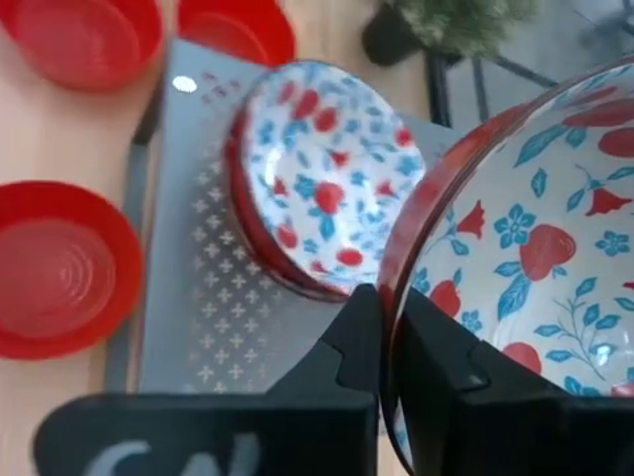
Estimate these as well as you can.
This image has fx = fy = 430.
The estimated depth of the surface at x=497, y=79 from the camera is 2201 mm.
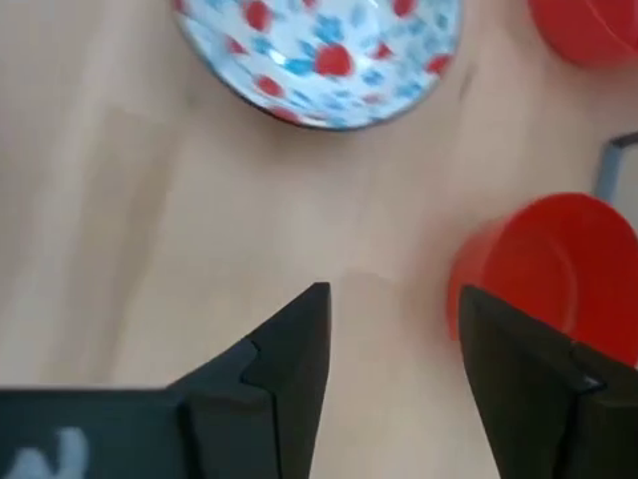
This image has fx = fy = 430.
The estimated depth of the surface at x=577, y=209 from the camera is 227 mm.
